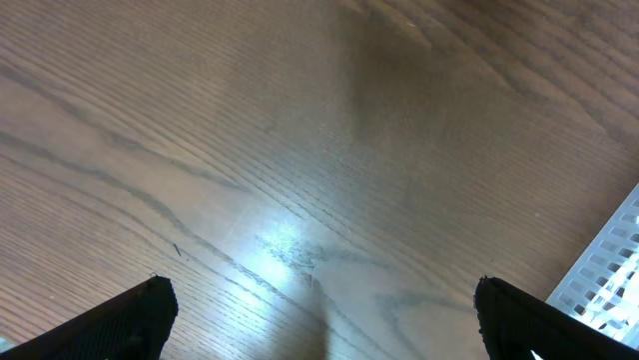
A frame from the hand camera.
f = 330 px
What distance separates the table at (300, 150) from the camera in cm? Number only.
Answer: 28.9
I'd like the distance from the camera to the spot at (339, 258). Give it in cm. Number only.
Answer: 29.8
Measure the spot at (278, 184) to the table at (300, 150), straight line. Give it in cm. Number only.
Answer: 3.7
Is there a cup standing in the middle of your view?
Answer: No, there is no cup there.
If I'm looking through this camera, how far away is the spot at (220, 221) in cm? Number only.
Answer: 30.4
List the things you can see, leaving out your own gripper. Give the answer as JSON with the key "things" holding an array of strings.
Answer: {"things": ["brown wood-grain surface", "white object with a grid of holes", "pale object at the bottom-left corner"]}
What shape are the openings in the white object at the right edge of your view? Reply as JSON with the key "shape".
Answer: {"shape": "rectangular"}
